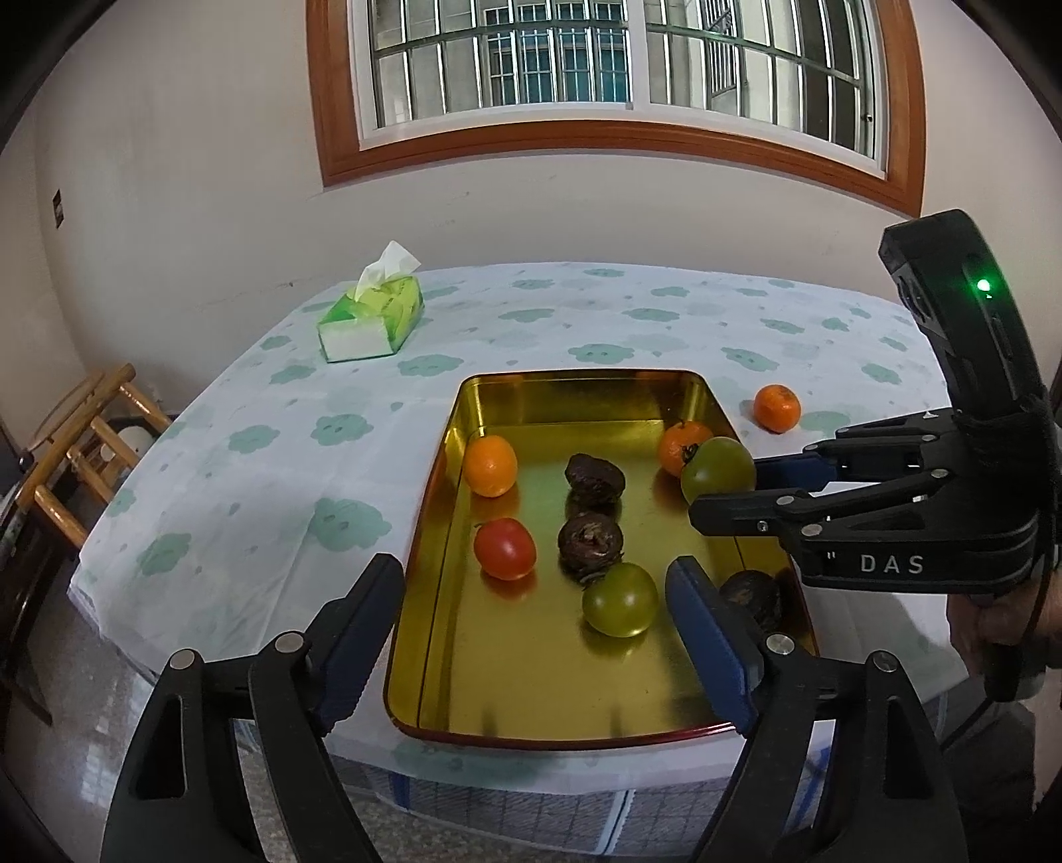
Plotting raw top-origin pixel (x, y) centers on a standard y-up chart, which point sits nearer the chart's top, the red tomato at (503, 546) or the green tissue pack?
the red tomato
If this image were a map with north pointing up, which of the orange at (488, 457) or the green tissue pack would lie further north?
the green tissue pack
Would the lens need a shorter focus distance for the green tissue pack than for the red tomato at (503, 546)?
no
